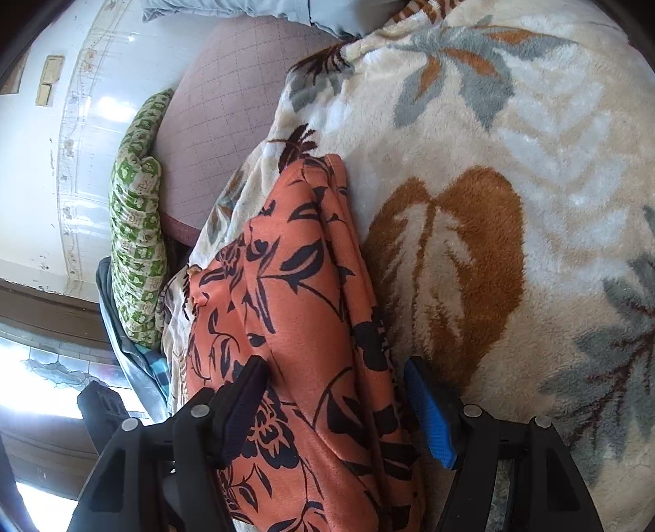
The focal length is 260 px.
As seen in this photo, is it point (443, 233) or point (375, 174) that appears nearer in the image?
point (443, 233)

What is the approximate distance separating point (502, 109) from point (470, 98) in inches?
0.99

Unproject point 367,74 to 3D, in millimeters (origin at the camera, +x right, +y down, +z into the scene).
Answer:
(37, -185, 197)

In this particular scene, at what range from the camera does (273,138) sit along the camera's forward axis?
252mm

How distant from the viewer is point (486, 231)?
105 mm

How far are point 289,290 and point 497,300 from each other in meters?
0.093

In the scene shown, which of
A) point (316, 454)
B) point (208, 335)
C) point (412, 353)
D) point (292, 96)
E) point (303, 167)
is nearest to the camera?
point (316, 454)

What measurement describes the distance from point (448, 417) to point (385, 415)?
0.033 meters

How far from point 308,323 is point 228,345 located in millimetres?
89

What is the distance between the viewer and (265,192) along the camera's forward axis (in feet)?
0.953

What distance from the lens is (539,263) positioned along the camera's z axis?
0.269 feet

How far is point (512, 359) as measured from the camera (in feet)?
0.265

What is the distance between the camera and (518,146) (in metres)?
0.095

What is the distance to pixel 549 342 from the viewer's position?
2.79 inches

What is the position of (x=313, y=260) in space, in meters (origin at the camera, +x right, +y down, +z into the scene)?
(-0.006, -0.003, 0.117)

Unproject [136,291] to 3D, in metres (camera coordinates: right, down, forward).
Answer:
(-0.435, 0.046, 0.471)

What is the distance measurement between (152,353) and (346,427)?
683 mm

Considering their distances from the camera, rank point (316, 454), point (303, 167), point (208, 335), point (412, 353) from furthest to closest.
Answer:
point (208, 335), point (303, 167), point (412, 353), point (316, 454)

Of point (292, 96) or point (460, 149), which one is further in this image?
point (292, 96)

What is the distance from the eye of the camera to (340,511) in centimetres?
6.8

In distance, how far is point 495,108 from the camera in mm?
106

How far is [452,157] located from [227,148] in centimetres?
36.8
